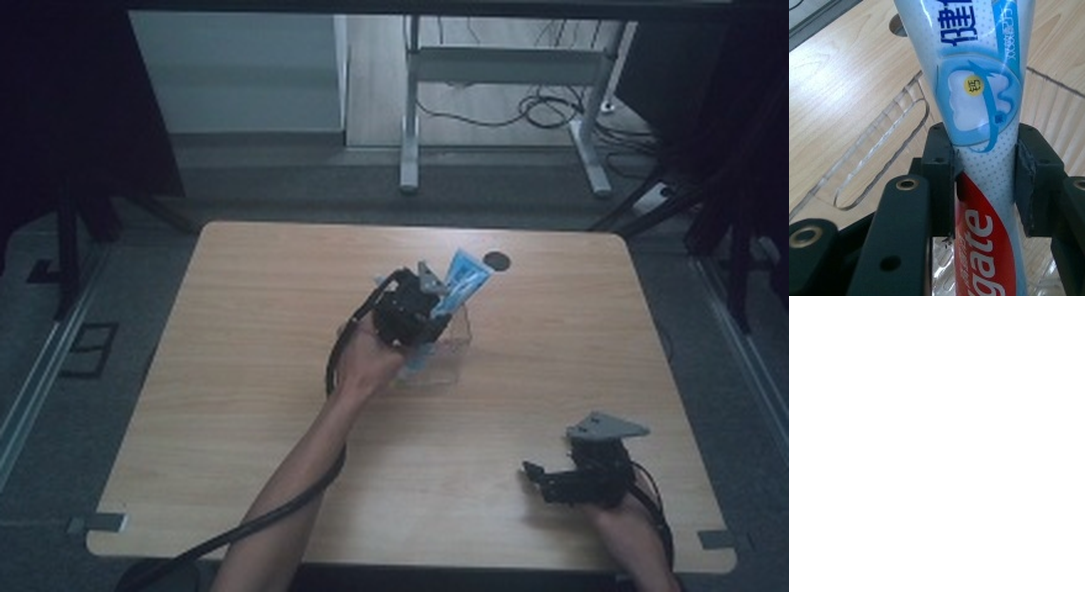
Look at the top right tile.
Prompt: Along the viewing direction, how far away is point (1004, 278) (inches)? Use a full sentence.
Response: Relative to the camera, point (1004, 278) sits at a depth of 3.4 inches.

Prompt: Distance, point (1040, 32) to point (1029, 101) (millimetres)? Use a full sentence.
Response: Point (1040, 32) and point (1029, 101) are 89 millimetres apart.

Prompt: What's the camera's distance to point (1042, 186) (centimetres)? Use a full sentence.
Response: Looking through the camera, point (1042, 186) is about 7.7 centimetres away.

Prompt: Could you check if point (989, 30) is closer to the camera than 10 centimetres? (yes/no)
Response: Yes

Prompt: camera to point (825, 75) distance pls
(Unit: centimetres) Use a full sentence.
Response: The depth of point (825, 75) is 28.8 centimetres.

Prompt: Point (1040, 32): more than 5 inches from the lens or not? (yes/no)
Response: Yes

